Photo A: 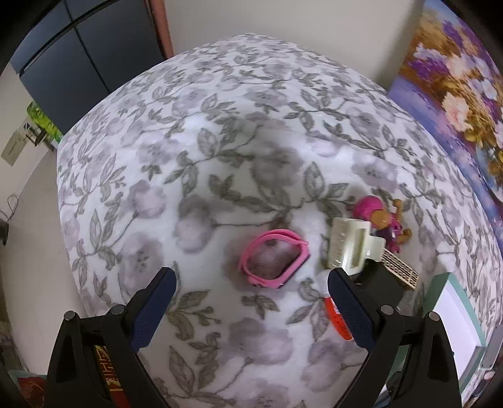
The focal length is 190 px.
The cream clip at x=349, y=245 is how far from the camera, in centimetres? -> 15.0 cm.
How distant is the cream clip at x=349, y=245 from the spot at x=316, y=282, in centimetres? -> 5.2 cm.
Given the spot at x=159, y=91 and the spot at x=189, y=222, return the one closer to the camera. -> The spot at x=189, y=222.
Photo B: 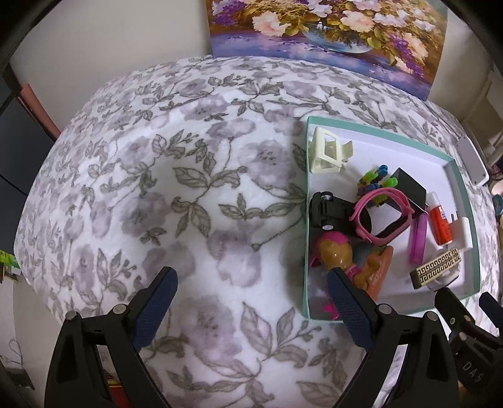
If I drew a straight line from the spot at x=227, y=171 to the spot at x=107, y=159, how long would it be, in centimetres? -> 22.7 cm.
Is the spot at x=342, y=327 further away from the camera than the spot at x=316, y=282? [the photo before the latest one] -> No.
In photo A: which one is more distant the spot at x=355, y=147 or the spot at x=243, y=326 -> The spot at x=355, y=147.
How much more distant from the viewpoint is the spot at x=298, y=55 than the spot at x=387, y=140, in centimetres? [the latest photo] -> 11.8 cm.
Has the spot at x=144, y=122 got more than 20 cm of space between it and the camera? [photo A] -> Yes.
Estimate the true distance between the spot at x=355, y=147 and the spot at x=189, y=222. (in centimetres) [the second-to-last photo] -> 23.9 cm.
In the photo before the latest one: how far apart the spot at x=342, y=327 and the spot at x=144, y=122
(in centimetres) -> 39.9 cm.
